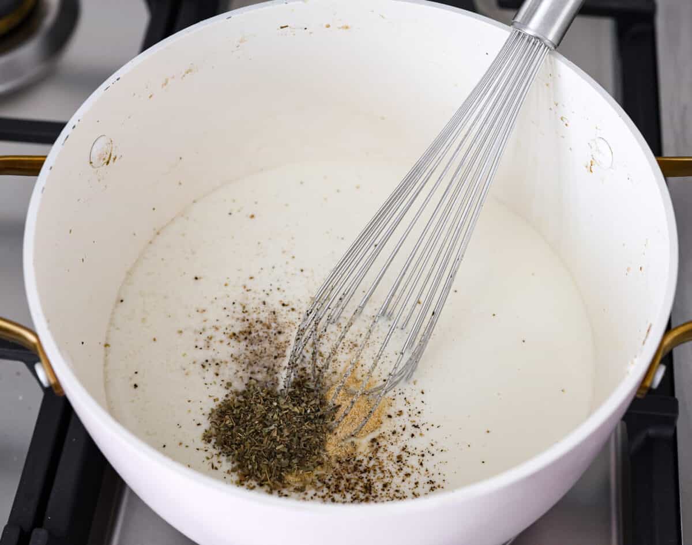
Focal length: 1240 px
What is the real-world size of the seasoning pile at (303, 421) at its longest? About 3.9 in, I think.
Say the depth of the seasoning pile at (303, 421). About 17.5 in from the camera.
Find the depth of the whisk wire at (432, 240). About 19.9 in.
